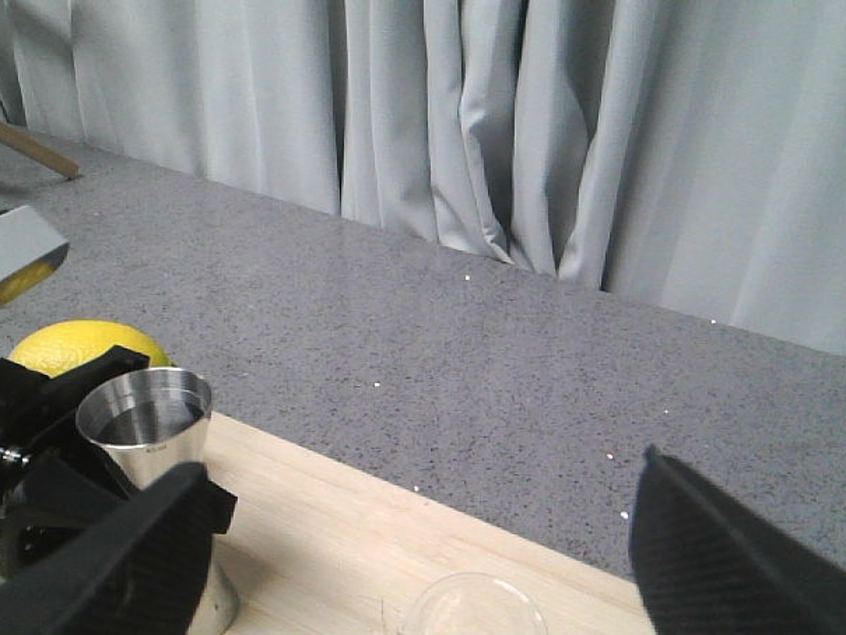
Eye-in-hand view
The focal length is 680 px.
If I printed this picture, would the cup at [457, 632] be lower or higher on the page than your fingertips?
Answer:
The cup at [457, 632] is lower in the picture.
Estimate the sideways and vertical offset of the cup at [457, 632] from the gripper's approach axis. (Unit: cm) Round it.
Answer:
To line the gripper up with the cup at [457, 632] in its own frame, it should move 1 cm to the right and 13 cm down.
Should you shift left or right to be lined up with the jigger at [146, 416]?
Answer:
In this image, the jigger at [146, 416] sits on the gripper's left.
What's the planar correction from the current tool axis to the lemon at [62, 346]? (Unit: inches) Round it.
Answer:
Aligning the claw with the lemon at [62, 346] in the end effector's frame takes 8 in to the left and 3 in down.
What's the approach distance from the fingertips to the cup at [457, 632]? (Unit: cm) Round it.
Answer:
Ignoring sideways offset, the cup at [457, 632] is ahead of the fingertips along the tool axis by 10 cm.
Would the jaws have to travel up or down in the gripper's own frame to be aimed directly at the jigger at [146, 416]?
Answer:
For pointing at the jigger at [146, 416], the required vertical shift in the end effector's frame is down.
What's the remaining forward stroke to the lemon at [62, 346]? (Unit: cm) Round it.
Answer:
Only counting the approach direction, the lemon at [62, 346] is forward of the fingertip plane by 25 cm.
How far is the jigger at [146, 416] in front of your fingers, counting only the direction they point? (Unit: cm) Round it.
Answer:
To be level with the jigger at [146, 416], the gripper must still advance 14 cm.
